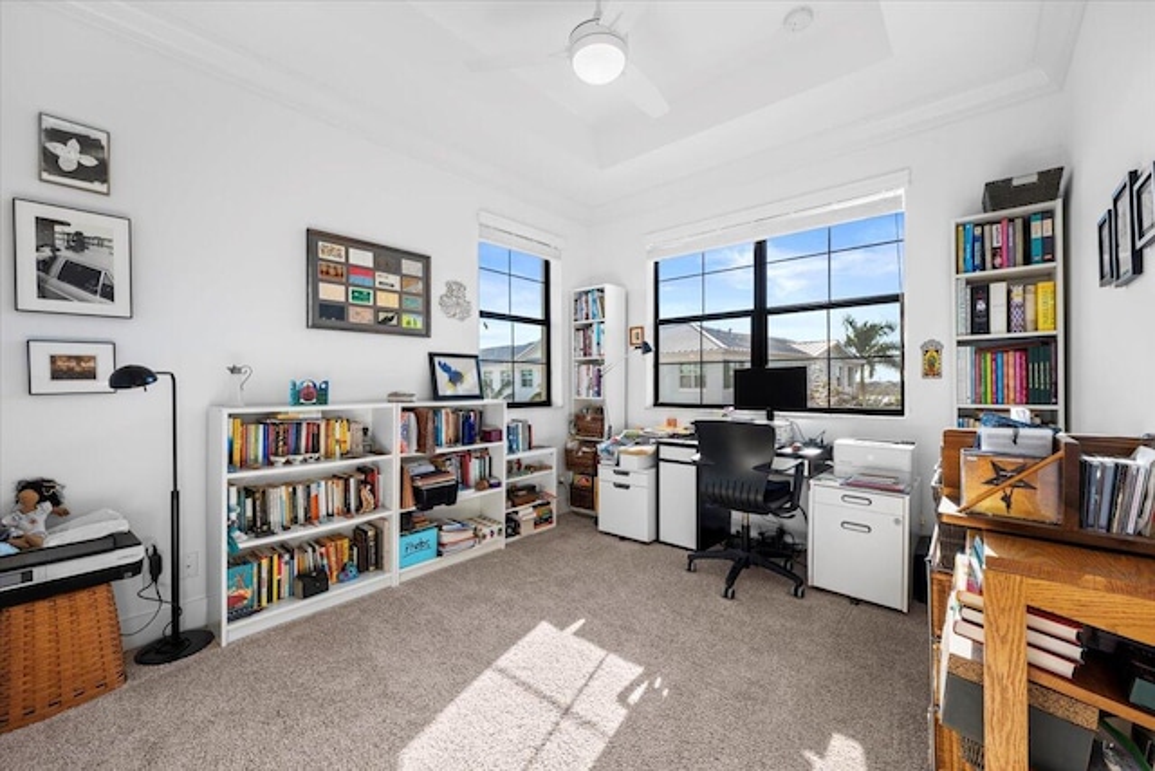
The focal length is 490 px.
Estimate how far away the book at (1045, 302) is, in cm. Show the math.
Endpoints: (1045, 280), (1047, 331)
Real span ≈ 25.8 cm
Span in the image = √((1047 - 1045)² + (331 - 280)²) = 51 px
Depth = focal length × real span / span in the image = 490 × 25.8 / 51 = 247.9 cm
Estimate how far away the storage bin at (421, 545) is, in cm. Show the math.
Endpoints: (435, 526), (400, 568)
Real span ≈ 34.3 cm
Span in the image = √((435 - 400)² + (568 - 526)²) = 55 px
Depth = focal length × real span / span in the image = 490 × 34.3 / 55 = 305.6 cm
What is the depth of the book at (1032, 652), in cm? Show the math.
Endpoints: (953, 624), (1075, 672)
Real span ≈ 24.9 cm
Span in the image = √((1075 - 953)² + (672 - 624)²) = 131 px
Depth = focal length × real span / span in the image = 490 × 24.9 / 131 = 93.1 cm
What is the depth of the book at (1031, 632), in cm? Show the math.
Endpoints: (960, 610), (1083, 653)
Real span ≈ 24.8 cm
Span in the image = √((1083 - 960)² + (653 - 610)²) = 130 px
Depth = focal length × real span / span in the image = 490 × 24.8 / 130 = 93.5 cm
